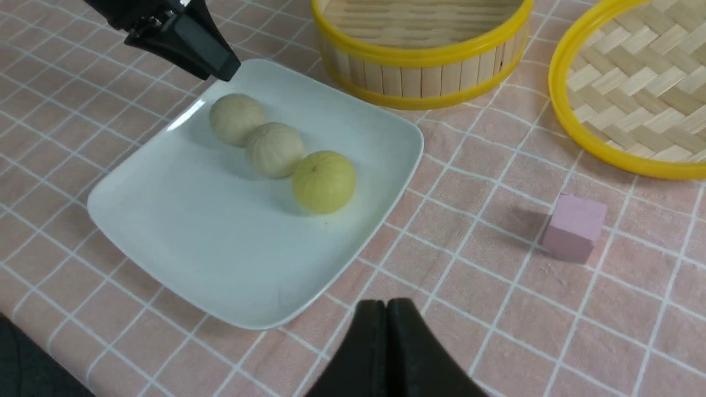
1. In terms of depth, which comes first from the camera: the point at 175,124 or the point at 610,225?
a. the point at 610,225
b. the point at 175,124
a
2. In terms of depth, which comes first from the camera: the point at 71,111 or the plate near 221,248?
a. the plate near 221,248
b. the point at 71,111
a
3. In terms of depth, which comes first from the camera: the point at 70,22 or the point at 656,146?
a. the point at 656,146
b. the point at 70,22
a
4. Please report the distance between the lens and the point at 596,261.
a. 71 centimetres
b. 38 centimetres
b
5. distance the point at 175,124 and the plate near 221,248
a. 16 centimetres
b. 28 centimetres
a
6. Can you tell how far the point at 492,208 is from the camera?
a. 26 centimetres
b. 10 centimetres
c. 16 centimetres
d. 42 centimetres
d
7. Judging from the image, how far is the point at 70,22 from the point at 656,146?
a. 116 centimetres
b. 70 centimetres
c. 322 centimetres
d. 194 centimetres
b
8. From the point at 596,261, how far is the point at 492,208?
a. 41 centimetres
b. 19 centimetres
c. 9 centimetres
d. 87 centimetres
c
